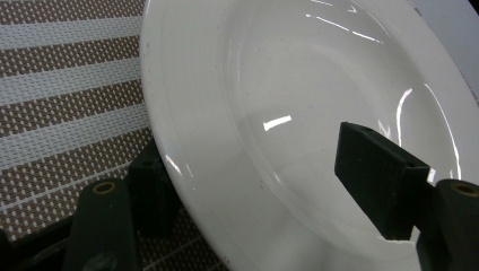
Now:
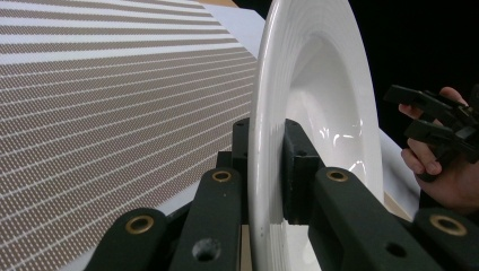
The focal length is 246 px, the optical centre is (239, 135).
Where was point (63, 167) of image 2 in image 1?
out of view
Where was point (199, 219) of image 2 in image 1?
on the gripper
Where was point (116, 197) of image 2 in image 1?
out of view
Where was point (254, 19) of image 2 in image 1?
out of view
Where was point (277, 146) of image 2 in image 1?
moved
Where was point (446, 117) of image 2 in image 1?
out of view
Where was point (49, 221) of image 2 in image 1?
out of view
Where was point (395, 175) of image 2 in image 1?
out of view
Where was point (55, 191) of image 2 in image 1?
out of view
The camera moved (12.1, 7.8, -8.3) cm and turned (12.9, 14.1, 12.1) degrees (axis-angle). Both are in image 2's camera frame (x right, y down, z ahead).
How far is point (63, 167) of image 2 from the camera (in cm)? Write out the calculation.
In image 1: out of view, so can't triangulate
Depth ≈ 15.8 cm
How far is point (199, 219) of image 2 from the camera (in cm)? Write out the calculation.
In image 1: it moves with the camera, so can't triangulate
Depth ≈ 5.8 cm
